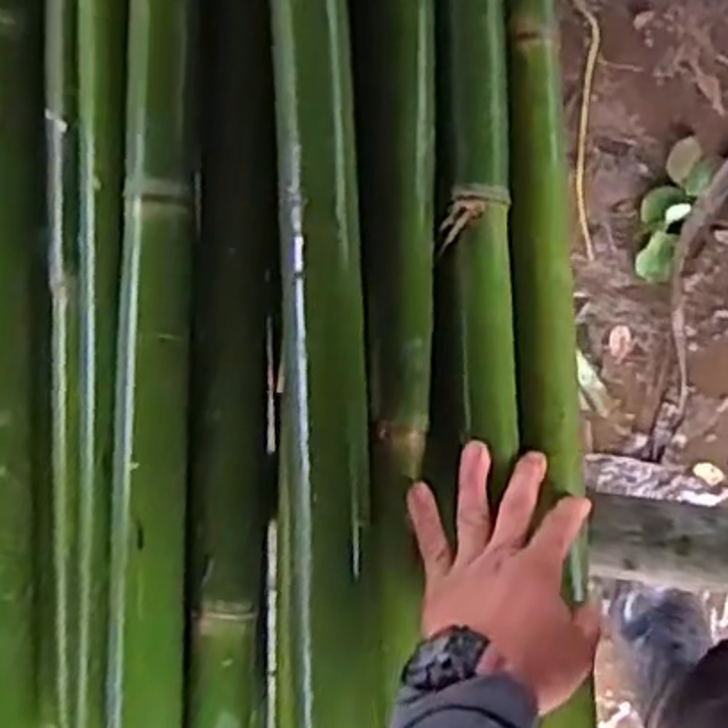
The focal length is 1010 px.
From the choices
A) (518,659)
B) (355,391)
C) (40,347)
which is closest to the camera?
(518,659)

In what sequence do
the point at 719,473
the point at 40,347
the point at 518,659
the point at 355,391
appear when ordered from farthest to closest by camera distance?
the point at 719,473, the point at 40,347, the point at 355,391, the point at 518,659

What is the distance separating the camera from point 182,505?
0.678m

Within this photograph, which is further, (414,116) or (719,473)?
(719,473)

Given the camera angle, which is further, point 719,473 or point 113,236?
point 719,473

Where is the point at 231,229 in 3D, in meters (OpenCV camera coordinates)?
(-0.090, -0.091, 0.686)

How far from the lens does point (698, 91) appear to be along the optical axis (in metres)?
1.241

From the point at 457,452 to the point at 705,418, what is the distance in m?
0.688

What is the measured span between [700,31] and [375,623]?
3.074 ft

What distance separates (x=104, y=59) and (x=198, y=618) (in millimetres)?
381

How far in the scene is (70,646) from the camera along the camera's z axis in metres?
0.715

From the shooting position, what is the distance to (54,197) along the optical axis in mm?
727

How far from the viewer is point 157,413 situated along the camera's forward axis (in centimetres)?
67.0

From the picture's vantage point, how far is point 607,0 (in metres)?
1.248

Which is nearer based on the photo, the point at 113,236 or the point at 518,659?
the point at 518,659

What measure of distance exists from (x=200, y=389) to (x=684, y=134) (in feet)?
2.696

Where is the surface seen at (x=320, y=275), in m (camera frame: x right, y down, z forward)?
(-0.027, -0.056, 0.642)

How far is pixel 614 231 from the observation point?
125.2cm

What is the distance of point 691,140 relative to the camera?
4.074 ft

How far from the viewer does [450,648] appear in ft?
1.872

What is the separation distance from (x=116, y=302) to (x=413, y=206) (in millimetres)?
209

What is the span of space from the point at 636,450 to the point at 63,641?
0.778 m

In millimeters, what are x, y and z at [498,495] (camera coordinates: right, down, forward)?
(87, 84, 658)
